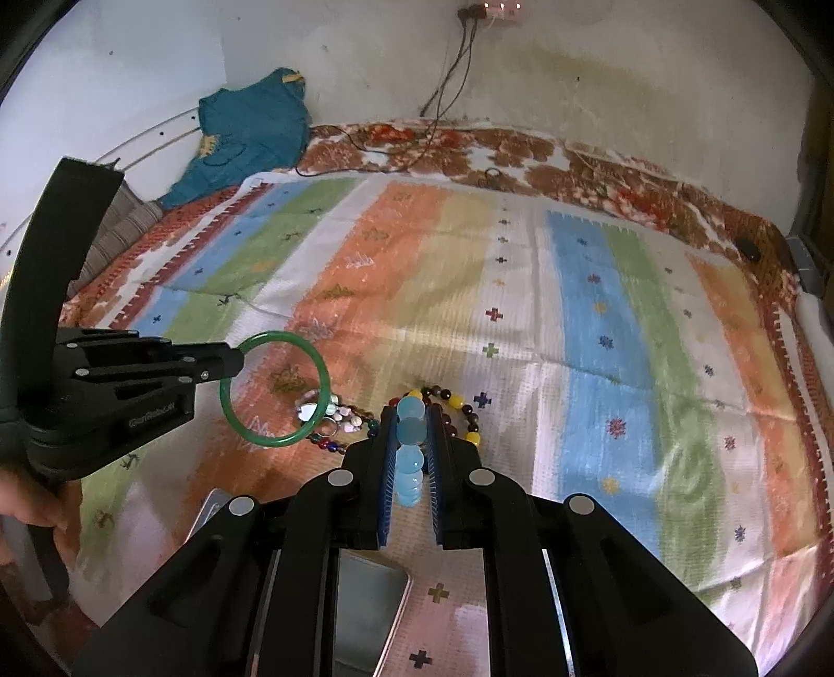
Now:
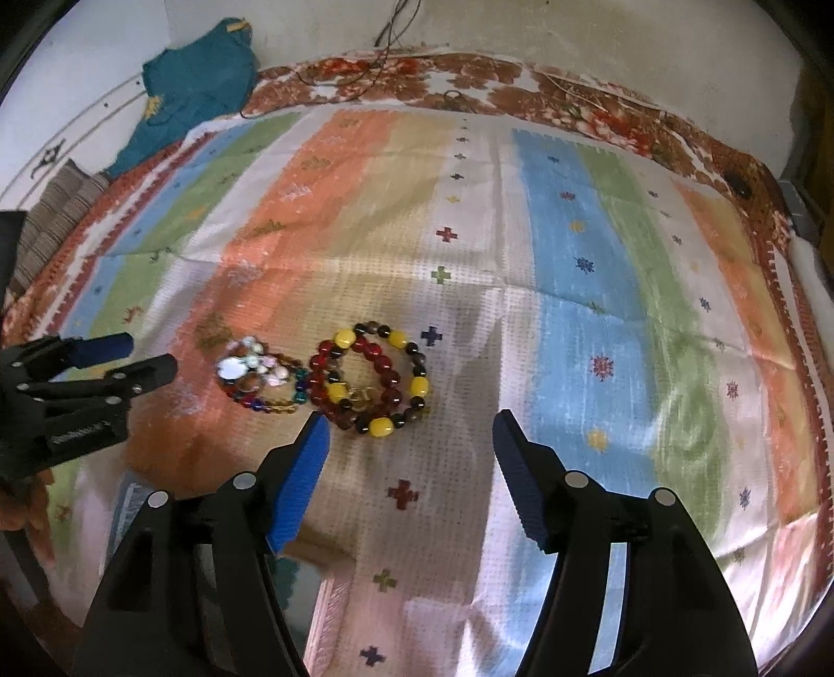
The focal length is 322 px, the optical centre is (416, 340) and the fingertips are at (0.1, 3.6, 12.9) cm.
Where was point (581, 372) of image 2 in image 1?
[600, 432]
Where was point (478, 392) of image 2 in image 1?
[519, 446]
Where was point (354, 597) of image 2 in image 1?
[409, 608]
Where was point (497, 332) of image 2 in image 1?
[534, 399]
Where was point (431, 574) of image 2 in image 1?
[480, 586]
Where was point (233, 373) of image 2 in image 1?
[310, 416]
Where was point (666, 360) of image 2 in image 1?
[671, 421]
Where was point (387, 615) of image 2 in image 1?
[438, 622]
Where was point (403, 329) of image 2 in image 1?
[460, 394]
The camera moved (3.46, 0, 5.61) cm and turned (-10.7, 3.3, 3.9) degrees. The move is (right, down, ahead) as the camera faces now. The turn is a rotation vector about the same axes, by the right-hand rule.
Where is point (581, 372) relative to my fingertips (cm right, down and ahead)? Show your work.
Same point in image 1: (600, 432)
Lens distortion: too large to triangulate
Depth ~ 22.4 cm
Right of the camera ~ 12.8 cm
Down from the camera ~ 2.5 cm
Offset = (right, down, depth) - fingertips = (12.8, 2.5, 22.4) - (0.1, 3.6, 12.9) = (12.7, -1.1, 9.5) cm
Would closing now pinch that exact spot? no
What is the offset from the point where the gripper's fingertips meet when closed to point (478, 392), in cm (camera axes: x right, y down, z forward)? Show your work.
Same point in image 1: (519, 446)
Lens distortion: too large to triangulate
Depth ~ 21.7 cm
Right of the camera ~ 4.3 cm
Down from the camera ~ 3.6 cm
Offset = (right, down, depth) - fingertips = (4.3, 3.6, 21.7) - (0.1, 3.6, 12.9) = (4.2, 0.0, 8.8) cm
Would closing now pinch that exact spot? no
